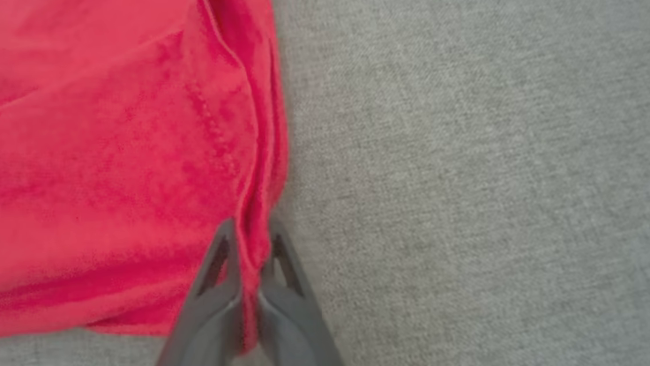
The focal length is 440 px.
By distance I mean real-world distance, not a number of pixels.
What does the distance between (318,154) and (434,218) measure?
33 mm

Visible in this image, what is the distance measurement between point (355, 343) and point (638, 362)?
2.25 inches

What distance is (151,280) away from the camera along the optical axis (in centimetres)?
10.5

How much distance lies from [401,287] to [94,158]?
86mm

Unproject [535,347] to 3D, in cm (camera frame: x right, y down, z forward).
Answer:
(4.4, 3.5, 9.7)

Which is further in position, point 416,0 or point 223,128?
point 416,0

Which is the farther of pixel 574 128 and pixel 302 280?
pixel 574 128

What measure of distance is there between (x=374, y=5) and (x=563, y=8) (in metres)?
0.05

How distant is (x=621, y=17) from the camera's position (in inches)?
5.02

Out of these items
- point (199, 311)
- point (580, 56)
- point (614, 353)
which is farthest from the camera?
point (580, 56)

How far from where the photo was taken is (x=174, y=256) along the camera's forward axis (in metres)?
0.10

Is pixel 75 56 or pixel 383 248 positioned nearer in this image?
pixel 383 248

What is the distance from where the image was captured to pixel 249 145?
10.9 centimetres

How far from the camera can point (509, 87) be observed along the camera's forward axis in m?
0.12

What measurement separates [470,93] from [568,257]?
46 mm

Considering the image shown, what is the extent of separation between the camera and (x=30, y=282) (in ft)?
0.34

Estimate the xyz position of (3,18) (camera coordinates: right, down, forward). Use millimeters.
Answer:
(-110, -57, 134)

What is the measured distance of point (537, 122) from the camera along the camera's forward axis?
115 millimetres

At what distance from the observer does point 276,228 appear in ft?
0.32

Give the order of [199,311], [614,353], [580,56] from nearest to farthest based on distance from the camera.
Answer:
[199,311], [614,353], [580,56]

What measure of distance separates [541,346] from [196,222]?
82mm

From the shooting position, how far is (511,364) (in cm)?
9.6

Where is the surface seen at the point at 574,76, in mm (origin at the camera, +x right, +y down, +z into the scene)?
(63, -27, 120)
